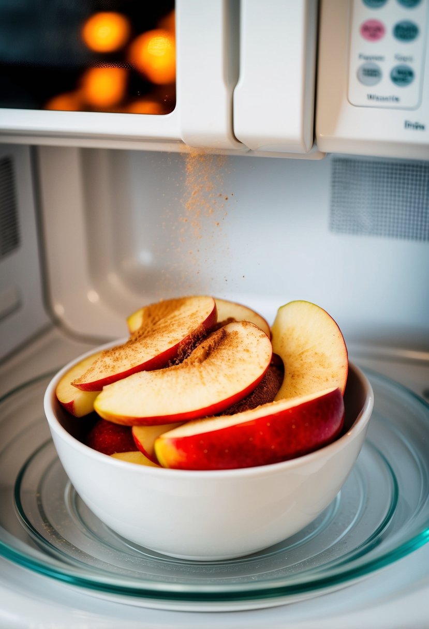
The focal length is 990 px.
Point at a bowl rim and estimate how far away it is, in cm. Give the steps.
Location: (202, 474)
Edges: (48, 424), (353, 439)
Size in the image = sqrt((353 - 48)**2 + (439 - 424)**2) = 305 px
Actual size ~ 12.7 cm
Distance = focal length * actual size / size in the image = 990 * 12.7 / 305 = 41.2 cm
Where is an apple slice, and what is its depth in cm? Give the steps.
Location: (254, 433)
Edges: (157, 456), (343, 414)
Size in the image = sqrt((343 - 157)**2 + (456 - 414)**2) = 191 px
Actual size ~ 7.8 cm
Distance = focal length * actual size / size in the image = 990 * 7.8 / 191 = 40.4 cm
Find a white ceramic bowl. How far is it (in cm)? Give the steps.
Location: (210, 495)
Edges: (79, 492), (343, 482)
Size in the image = sqrt((343 - 79)**2 + (492 - 482)**2) = 264 px
Actual size ~ 11.0 cm
Distance = focal length * actual size / size in the image = 990 * 11.0 / 264 = 41.2 cm
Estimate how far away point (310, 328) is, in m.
0.463
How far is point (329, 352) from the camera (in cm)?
44.9
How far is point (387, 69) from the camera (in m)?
0.395
